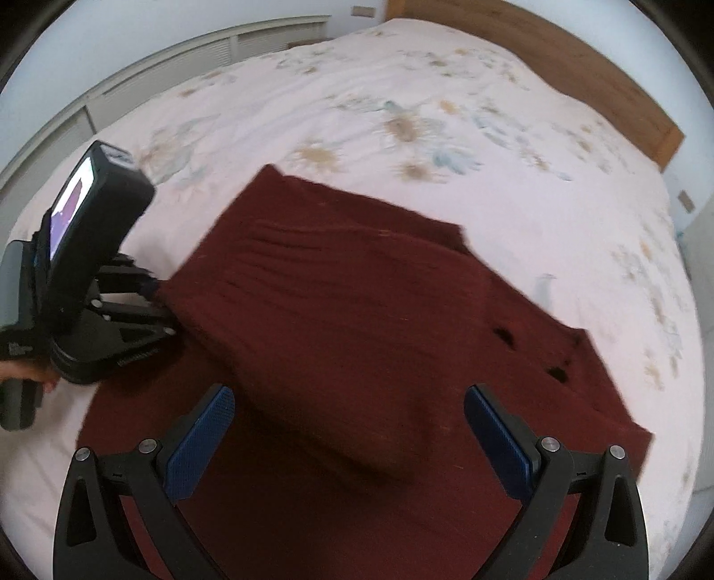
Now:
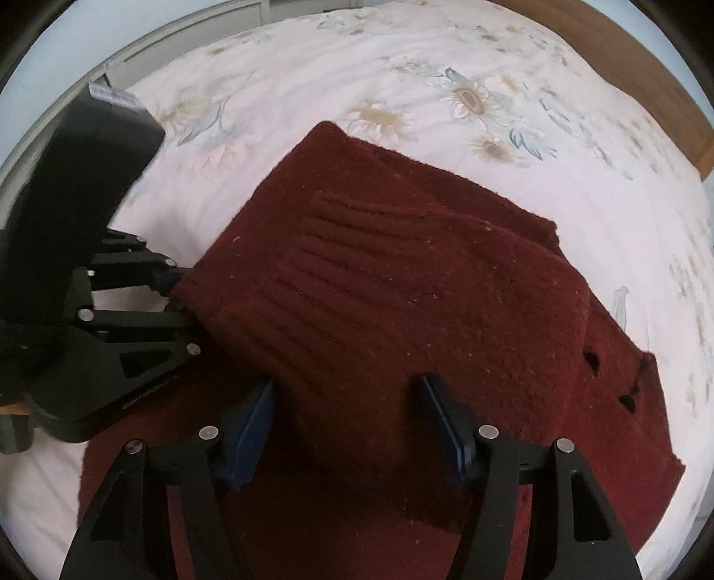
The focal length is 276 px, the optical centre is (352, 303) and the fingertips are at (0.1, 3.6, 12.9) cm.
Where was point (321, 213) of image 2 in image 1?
[257, 236]
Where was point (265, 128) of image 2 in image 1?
[225, 170]
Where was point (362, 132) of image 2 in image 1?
[301, 169]
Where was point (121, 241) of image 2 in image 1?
[116, 258]
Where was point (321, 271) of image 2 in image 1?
[256, 275]
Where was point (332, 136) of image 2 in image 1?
[272, 177]
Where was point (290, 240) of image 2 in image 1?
[235, 255]
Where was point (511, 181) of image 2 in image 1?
[426, 197]
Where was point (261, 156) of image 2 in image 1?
[221, 194]
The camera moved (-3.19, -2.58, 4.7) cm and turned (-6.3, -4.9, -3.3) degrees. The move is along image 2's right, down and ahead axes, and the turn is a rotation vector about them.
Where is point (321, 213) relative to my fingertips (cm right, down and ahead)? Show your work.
In image 1: (257, 236)
Lens distortion: too large to triangulate
Depth ≈ 12.7 cm
Right of the camera ≈ -1.5 cm
Down from the camera ≈ -4.3 cm
Offset = (right, down, depth) - fingertips = (-1.5, -4.3, 12.7) - (0.1, 3.6, 12.9) = (-1.6, -7.9, -0.2) cm
Between the fingers? no
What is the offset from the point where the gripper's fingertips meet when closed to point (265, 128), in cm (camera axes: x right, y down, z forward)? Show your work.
In image 1: (225, 170)
Lens distortion: too large to triangulate
Depth ≈ 20.1 cm
Right of the camera ≈ -7.7 cm
Down from the camera ≈ -15.6 cm
Offset = (right, down, depth) - fingertips = (-7.7, -15.6, 20.1) - (0.1, 3.6, 12.9) = (-7.8, -19.2, 7.2) cm
Between the fingers? no
